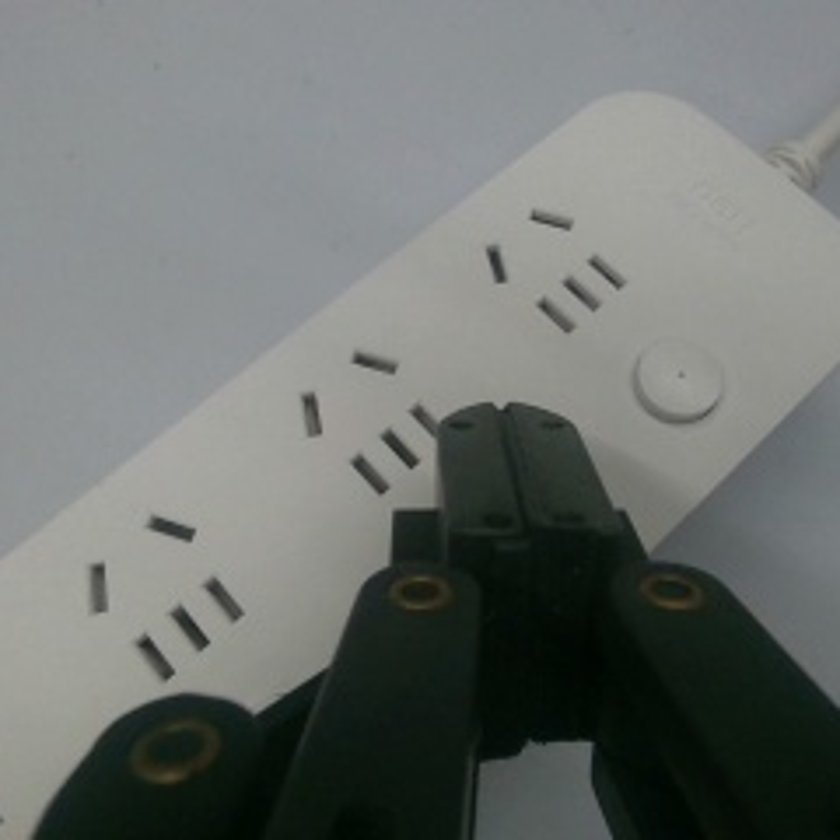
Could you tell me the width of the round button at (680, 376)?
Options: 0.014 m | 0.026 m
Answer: 0.014 m
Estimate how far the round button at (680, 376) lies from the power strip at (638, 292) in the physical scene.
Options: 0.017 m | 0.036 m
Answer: 0.017 m
